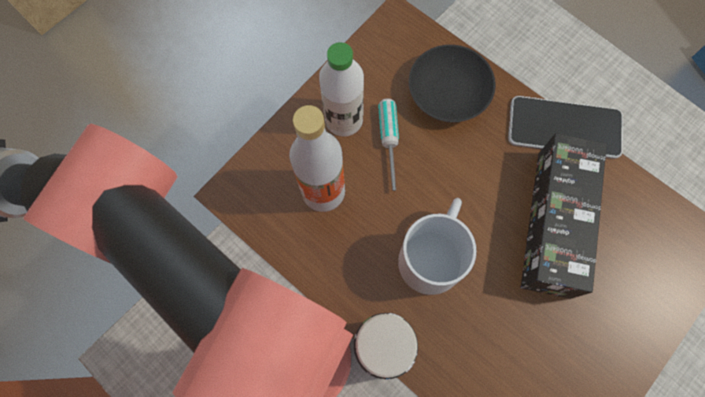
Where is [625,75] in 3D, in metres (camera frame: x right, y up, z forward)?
(0.405, 0.182, 0.800)

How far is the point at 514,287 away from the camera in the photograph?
0.710 metres

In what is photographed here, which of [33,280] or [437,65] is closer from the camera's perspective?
[437,65]

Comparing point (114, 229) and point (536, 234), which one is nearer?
point (114, 229)

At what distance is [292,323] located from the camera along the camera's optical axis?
1.245 ft

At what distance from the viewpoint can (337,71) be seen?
0.631 meters

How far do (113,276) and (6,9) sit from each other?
0.999m

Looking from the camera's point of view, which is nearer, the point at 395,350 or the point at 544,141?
the point at 395,350

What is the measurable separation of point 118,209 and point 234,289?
0.446 feet

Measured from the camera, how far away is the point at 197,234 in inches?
17.99

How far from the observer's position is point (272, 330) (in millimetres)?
376

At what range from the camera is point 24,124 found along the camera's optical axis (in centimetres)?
166.0

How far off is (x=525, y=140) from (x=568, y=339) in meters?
0.273

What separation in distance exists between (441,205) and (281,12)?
1.244m

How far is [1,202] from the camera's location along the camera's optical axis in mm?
551

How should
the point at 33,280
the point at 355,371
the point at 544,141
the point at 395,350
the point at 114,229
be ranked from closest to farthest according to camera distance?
the point at 114,229
the point at 395,350
the point at 355,371
the point at 544,141
the point at 33,280

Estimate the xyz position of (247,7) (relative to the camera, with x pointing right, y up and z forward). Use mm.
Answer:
(-345, 626, 1773)

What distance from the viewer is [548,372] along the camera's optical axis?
0.679m

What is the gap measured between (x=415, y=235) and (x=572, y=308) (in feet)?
0.731

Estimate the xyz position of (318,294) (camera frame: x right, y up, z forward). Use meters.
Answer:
(-0.045, -0.127, 0.710)

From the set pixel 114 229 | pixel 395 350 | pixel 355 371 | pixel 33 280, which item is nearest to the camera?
pixel 114 229

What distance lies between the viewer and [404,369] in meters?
0.575

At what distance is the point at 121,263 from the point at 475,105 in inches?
20.79
